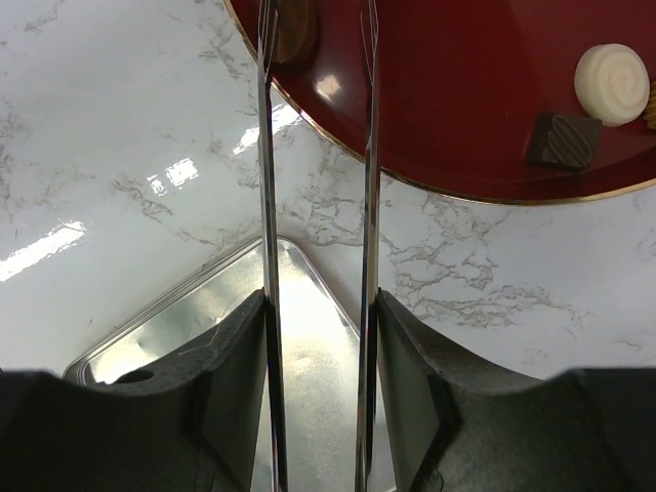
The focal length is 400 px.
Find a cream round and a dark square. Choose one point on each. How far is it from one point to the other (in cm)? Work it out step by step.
Cream round: pixel (612, 84), depth ~ 18.0 cm
Dark square: pixel (563, 139), depth ~ 18.5 cm
Difference across the image ~ 3.1 cm
Depth difference = 18.5 - 18.0 = 0.5 cm
Total distance = sqrt(difference across the image**2 + depth difference**2) = sqrt(3.1**2 + 0.5**2) = 3.1 cm
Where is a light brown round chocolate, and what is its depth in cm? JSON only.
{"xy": [298, 31], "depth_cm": 18.6}
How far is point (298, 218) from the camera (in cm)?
22.6
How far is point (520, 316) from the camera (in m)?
0.222
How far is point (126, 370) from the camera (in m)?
0.257
